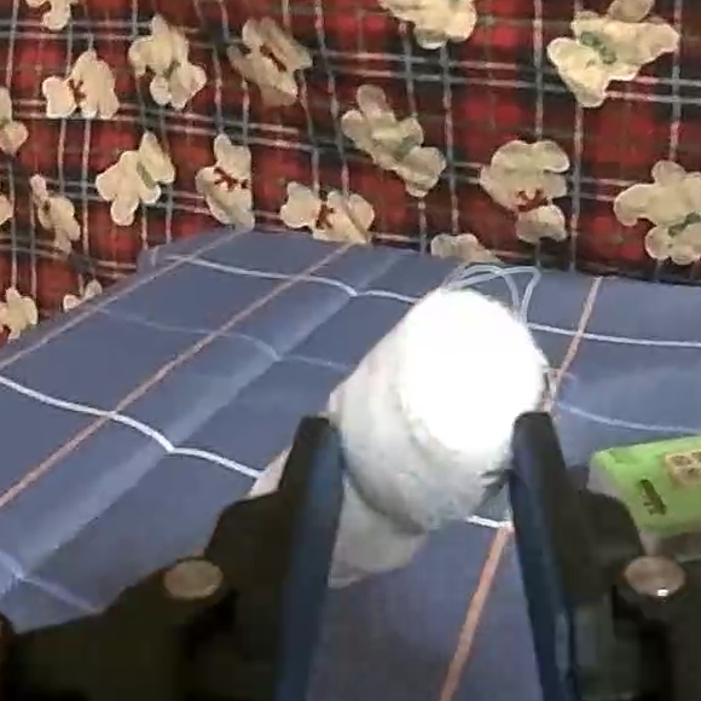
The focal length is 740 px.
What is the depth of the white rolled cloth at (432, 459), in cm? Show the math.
Actual size ≈ 3.0 cm
Endpoints: (347, 375), (480, 507)
Size in pixels = √((480 - 347)² + (507 - 375)²) = 187 px
Depth = focal length · actual size / size in pixels = 740 · 3.0 / 187 = 11.9 cm
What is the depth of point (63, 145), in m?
0.59
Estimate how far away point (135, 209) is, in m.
0.60
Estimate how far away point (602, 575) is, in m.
0.08
